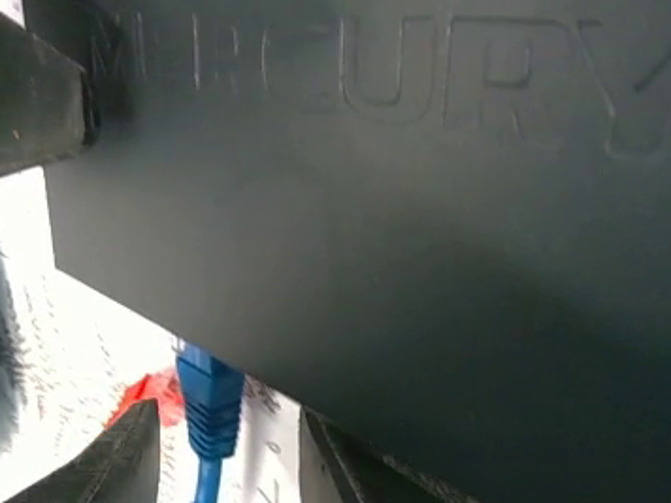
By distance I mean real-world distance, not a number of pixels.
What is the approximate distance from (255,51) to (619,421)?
62 millimetres

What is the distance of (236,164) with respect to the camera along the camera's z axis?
10.7 cm

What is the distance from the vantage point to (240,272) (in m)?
0.11

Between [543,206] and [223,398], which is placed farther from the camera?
[223,398]

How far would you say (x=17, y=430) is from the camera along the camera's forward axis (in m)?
0.29

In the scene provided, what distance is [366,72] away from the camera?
87 millimetres

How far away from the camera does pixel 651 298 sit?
0.07 meters

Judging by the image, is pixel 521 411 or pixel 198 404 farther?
pixel 198 404

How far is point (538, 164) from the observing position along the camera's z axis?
0.07m

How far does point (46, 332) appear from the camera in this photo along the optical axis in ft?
0.80

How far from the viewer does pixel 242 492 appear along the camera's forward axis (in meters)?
0.18

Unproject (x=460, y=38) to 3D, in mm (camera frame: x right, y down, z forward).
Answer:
(12, -21, 77)

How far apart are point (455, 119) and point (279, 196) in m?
0.03

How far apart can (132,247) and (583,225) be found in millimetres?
87

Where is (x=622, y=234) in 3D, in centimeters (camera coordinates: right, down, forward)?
(2.6, -0.1, 7.1)

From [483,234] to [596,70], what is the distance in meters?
0.02

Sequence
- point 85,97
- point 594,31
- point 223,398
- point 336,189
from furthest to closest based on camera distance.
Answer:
point 223,398, point 85,97, point 336,189, point 594,31

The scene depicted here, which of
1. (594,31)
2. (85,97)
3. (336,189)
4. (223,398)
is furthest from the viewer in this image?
(223,398)

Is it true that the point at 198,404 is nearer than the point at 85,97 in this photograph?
No

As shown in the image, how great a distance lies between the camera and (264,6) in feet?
0.31

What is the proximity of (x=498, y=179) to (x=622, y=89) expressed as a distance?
0.01 metres

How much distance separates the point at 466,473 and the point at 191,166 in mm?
61

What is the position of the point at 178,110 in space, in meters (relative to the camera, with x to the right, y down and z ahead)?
(-0.024, -0.022, 0.114)
